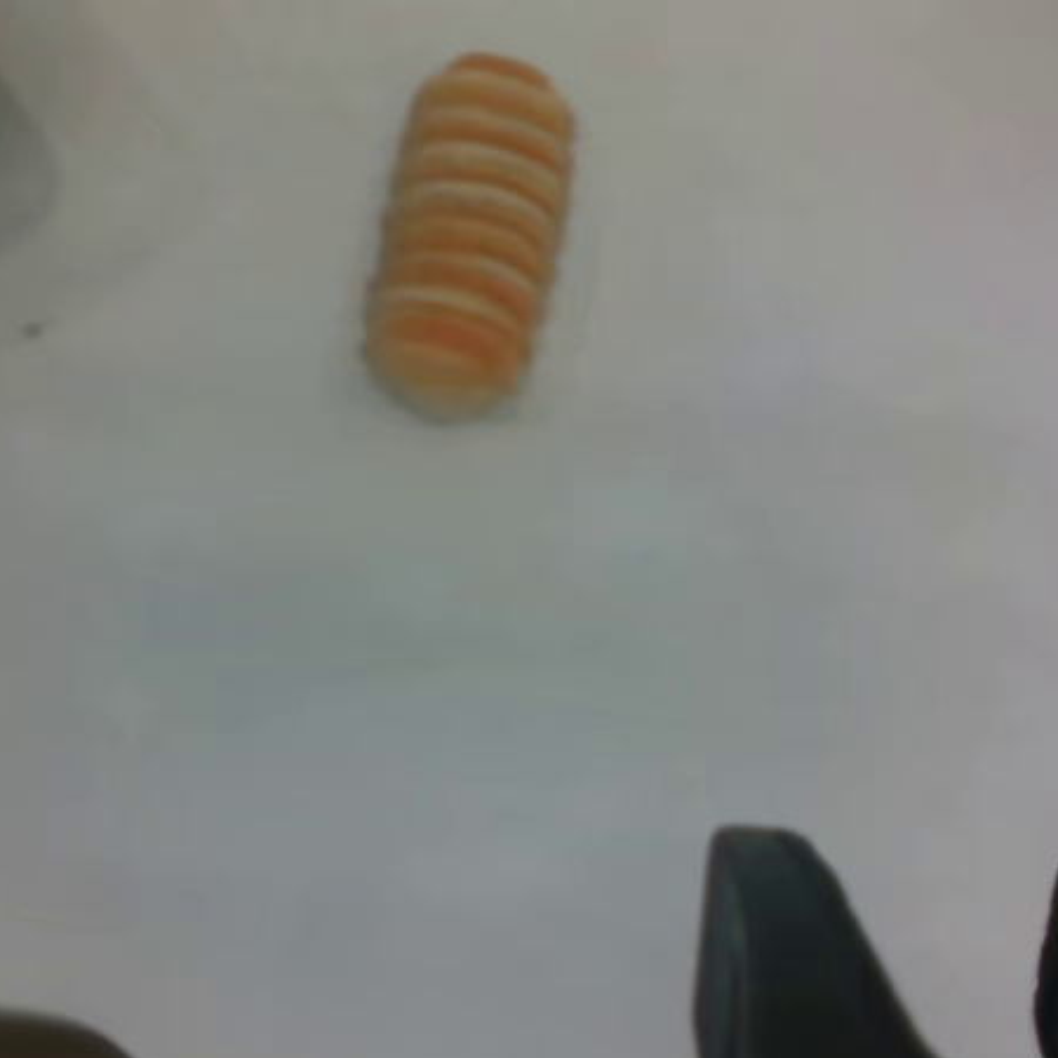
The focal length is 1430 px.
Prompt: would the bread be more than 13 cm across
Response: No.

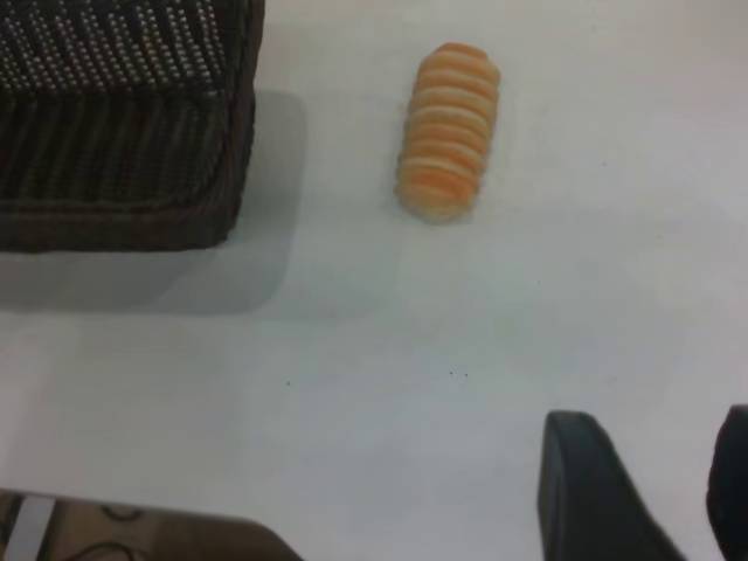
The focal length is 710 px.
Prompt: would the long bread be more than 4 cm across
Response: Yes.

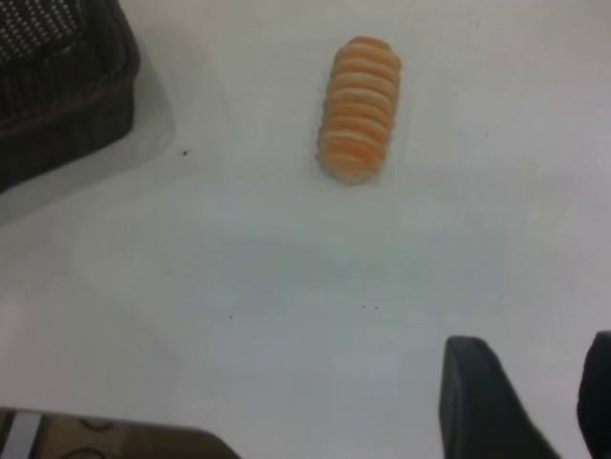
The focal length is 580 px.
Prompt: would the loaf be more than 8 cm across
Response: No.

